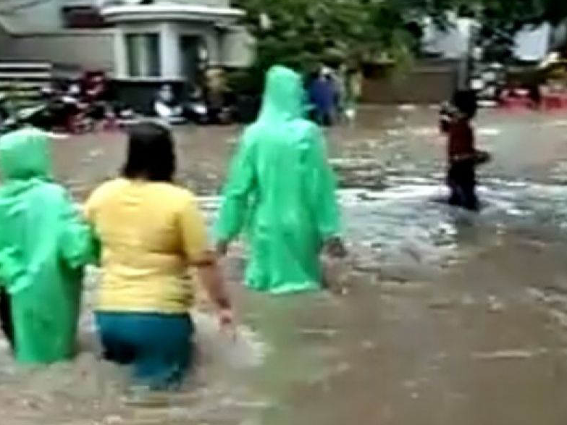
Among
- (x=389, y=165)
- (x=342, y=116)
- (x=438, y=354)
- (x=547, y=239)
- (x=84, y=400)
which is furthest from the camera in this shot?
(x=342, y=116)

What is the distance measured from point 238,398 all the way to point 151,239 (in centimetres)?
83

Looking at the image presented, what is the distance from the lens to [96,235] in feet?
26.0

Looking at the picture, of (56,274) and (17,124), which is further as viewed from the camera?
(17,124)

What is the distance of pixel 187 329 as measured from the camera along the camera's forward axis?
7.90 m

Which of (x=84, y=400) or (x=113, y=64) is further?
(x=113, y=64)

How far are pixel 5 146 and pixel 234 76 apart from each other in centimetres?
3263

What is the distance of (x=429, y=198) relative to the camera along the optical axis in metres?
18.5

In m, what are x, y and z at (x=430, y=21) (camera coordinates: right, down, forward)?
(1.31, -1.71, 16.31)

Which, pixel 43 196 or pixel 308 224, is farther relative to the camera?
pixel 308 224

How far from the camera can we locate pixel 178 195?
306 inches

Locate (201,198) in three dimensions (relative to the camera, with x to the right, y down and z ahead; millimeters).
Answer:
(-823, -138, 18382)

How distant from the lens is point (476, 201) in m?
17.6

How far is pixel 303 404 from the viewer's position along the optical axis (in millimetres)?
7957

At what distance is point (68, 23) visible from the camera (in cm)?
4426

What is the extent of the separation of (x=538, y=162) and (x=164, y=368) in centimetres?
1760

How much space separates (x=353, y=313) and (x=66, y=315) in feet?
9.06

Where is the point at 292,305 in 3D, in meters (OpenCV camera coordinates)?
(0.05, 0.54, 10.71)

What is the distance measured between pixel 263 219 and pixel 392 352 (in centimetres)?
170

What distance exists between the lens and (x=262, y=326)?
9996 millimetres

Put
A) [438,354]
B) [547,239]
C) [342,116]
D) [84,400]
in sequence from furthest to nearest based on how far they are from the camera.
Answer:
1. [342,116]
2. [547,239]
3. [438,354]
4. [84,400]

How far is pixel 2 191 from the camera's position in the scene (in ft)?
27.1

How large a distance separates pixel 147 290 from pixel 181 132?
85.9 ft
